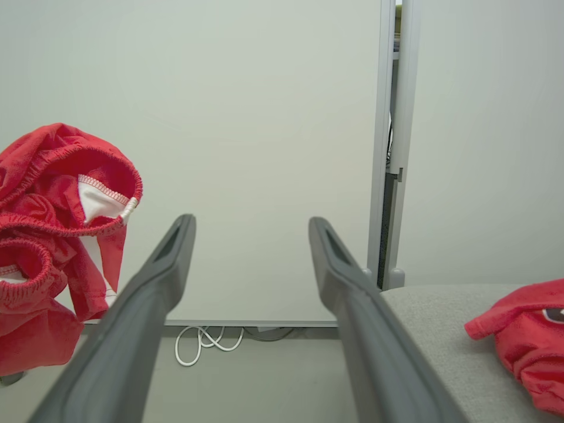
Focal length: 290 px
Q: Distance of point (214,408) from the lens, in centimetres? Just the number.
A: 65.1
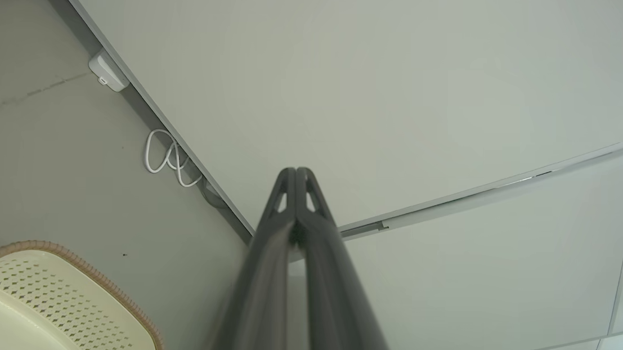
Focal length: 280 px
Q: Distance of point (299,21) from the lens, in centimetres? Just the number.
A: 58.0
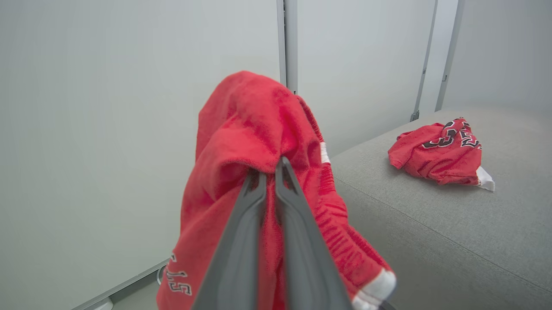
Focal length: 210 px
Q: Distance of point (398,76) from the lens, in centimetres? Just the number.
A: 116.2
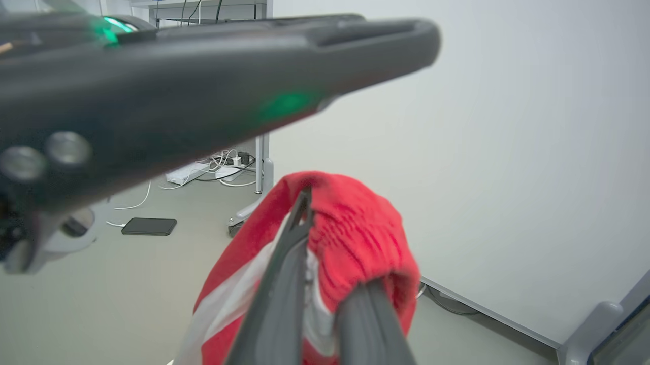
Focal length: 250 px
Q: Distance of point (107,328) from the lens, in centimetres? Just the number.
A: 55.9
